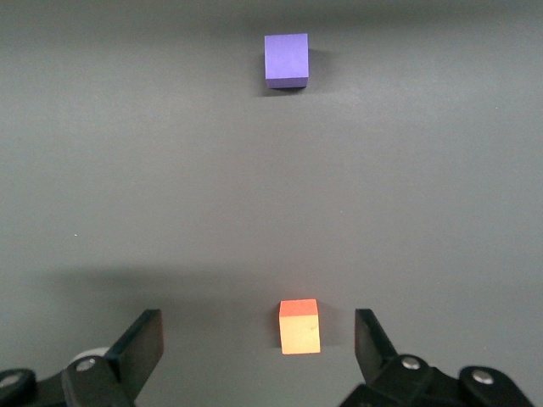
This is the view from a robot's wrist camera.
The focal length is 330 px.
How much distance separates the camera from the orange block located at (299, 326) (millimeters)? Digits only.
509
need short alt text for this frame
Purple and orange blocks on a grey surface
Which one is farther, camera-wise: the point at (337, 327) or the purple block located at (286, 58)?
point at (337, 327)
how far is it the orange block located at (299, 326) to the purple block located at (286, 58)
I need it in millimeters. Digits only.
400
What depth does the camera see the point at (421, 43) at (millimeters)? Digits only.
501
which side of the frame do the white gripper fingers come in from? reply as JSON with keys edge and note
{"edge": "bottom", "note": "the fingers are black, not white"}
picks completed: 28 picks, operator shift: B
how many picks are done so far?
28 picks are done so far.
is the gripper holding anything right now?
No, there's nothing gripped between the fingers.
